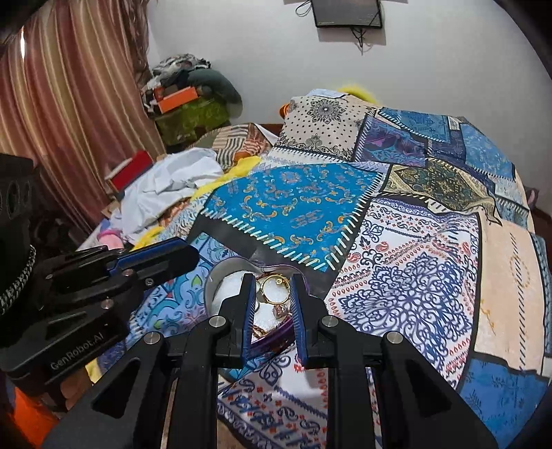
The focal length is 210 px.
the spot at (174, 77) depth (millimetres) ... 1114
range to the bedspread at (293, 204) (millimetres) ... 298
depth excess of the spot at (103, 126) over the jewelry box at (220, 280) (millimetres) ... 937
